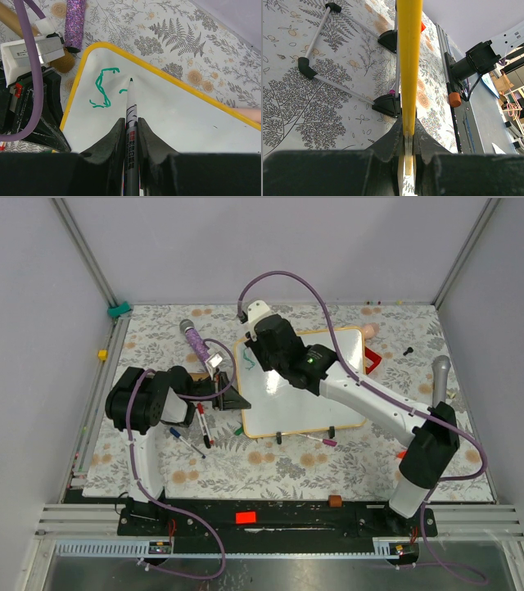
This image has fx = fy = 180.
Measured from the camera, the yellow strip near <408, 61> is 5.9 cm away.
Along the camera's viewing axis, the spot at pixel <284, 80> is 18.5 cm out.
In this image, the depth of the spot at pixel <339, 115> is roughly 20.8 cm.
